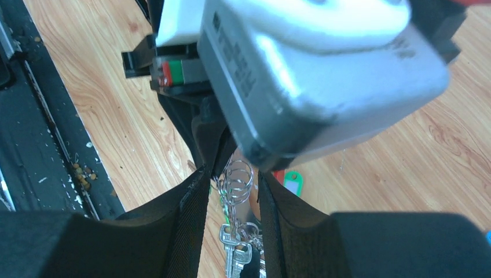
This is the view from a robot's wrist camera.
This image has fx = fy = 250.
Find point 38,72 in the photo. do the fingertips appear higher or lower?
Lower
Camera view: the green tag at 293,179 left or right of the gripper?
Right
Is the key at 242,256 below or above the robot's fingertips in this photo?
Below
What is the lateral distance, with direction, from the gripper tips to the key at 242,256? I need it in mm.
Right: 6 mm
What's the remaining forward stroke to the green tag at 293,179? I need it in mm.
Approx. 65 mm
